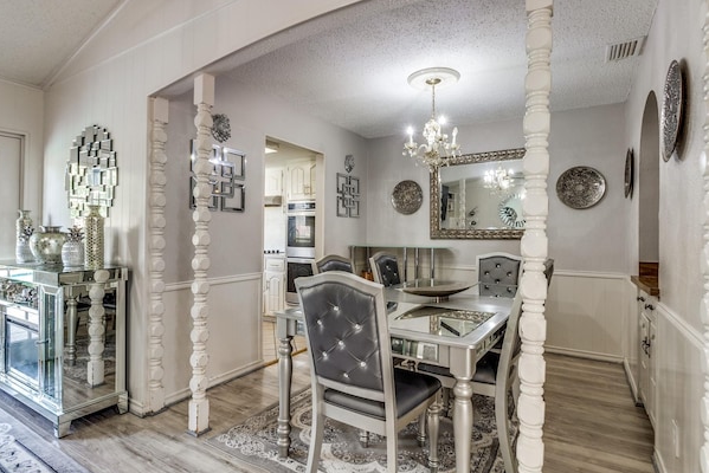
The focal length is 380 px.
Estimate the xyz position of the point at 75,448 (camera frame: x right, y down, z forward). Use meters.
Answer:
(-1.61, 1.23, 2.12)

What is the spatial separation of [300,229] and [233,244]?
1787mm

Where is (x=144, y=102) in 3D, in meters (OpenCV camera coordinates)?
(-1.44, -0.92, 2.57)

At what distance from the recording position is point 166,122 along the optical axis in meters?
2.64

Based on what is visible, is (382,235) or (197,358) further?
(382,235)

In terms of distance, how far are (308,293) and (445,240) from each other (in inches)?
130

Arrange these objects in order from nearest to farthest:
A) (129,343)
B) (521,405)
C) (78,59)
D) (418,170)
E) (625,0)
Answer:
1. (521,405)
2. (625,0)
3. (129,343)
4. (78,59)
5. (418,170)

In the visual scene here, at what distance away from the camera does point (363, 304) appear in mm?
1541

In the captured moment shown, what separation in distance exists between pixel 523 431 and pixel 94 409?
8.48ft

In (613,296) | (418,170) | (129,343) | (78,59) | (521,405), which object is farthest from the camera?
(418,170)

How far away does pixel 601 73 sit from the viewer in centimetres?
317

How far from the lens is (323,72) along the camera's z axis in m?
3.12

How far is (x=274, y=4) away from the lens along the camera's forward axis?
199cm

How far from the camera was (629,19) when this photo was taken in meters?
2.38

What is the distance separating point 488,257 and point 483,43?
1.88m

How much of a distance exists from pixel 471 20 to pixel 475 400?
2.63m

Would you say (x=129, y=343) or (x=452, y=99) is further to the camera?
(x=452, y=99)

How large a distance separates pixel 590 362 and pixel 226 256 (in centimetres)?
364

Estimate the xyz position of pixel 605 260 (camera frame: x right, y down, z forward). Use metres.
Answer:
(2.53, 0.25, 3.87)

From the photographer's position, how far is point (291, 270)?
16.9 feet

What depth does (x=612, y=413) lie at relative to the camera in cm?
269

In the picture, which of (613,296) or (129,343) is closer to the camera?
(129,343)

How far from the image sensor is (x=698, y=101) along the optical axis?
4.67 feet
